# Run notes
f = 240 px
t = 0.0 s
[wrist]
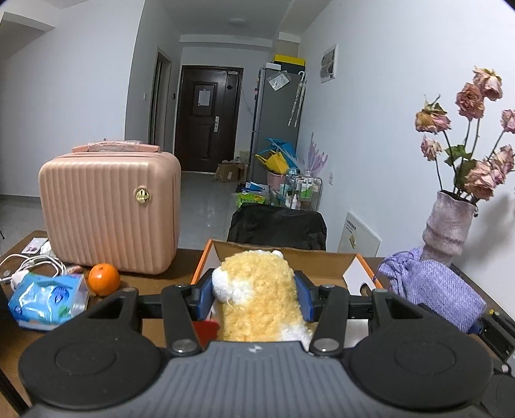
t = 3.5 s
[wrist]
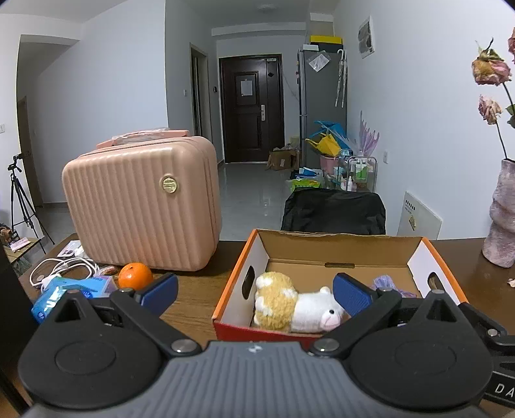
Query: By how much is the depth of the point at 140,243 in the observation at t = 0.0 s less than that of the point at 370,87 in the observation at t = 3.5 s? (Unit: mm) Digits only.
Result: 1357
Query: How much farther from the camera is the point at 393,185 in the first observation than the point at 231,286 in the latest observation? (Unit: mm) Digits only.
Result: 794
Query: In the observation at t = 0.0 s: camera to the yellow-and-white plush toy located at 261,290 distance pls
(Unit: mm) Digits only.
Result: 117
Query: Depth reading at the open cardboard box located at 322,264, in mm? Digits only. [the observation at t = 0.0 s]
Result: 521
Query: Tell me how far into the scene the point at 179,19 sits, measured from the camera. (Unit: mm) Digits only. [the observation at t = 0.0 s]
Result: 2811
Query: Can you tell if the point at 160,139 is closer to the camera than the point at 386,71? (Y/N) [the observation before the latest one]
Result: N
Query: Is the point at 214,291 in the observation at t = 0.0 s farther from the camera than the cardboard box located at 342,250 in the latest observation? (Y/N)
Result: N
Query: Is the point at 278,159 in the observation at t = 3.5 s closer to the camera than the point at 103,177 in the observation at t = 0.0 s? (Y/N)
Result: N
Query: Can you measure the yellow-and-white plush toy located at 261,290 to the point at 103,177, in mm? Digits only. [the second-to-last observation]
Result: 384
